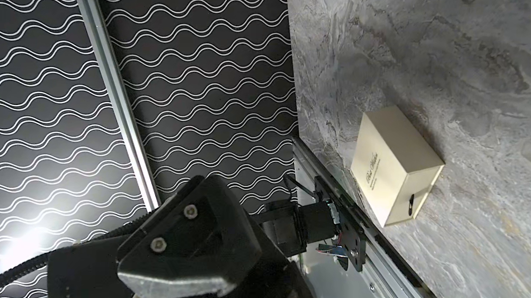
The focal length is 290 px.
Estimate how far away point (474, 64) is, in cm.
19.5
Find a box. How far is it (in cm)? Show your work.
Pixel: (396, 165)
Edge pixels: (359, 129), (421, 205)
Size in pixels = √((421 − 359)² + (205 − 129)²) = 98 px
Real size ≈ 9.0 cm
Distance = focal length × real size ÷ size in pixels = 290 × 9.0 ÷ 98 = 26.6 cm
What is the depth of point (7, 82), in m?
0.588
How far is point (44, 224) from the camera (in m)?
0.708
